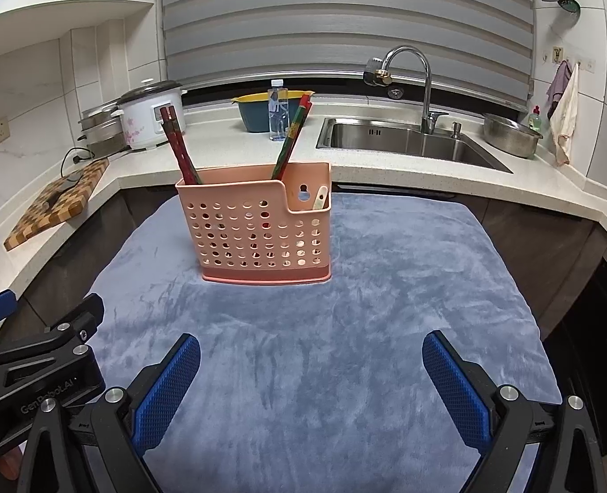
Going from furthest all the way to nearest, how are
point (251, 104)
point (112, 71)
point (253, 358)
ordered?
point (112, 71)
point (251, 104)
point (253, 358)

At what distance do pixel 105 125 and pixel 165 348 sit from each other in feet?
3.232

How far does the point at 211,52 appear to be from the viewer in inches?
36.64

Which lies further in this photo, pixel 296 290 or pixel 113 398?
pixel 296 290

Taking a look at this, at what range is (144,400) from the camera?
0.219ft

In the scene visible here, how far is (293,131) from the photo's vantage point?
294 millimetres

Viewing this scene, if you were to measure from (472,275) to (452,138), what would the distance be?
779 millimetres

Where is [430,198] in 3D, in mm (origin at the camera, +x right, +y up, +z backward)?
(291, 113, -582)

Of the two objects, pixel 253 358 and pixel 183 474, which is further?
pixel 253 358

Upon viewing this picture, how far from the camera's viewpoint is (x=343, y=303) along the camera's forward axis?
326 millimetres

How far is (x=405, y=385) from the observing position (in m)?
0.235

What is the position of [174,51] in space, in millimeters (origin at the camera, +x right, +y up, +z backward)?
(-589, 889, -920)

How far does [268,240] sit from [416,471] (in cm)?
29.4

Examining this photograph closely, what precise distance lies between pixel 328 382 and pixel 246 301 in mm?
147

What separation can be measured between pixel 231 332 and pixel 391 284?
20.9cm

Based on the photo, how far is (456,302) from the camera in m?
0.310

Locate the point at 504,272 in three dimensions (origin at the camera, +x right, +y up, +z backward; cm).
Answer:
(32.4, -3.8, -35.8)

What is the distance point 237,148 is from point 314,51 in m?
0.597

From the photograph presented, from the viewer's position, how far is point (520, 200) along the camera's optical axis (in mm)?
539

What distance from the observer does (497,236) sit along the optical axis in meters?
0.626

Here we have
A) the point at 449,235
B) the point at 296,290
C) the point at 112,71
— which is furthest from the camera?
the point at 112,71

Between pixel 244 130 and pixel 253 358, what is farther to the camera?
pixel 244 130

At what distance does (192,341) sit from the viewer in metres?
0.105
